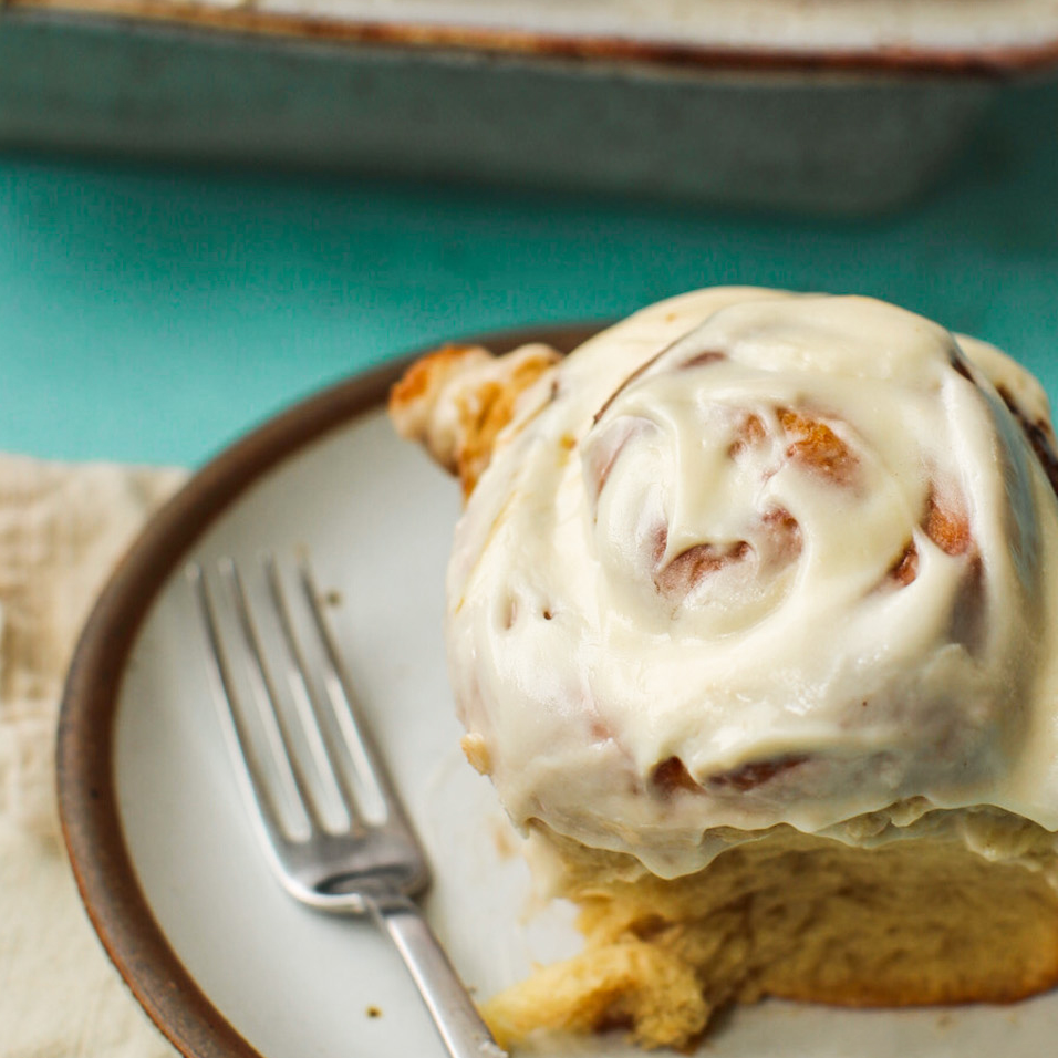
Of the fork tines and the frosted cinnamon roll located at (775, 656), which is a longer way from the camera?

The fork tines is further.

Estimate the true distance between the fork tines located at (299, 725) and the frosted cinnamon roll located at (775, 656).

Around 93 mm.

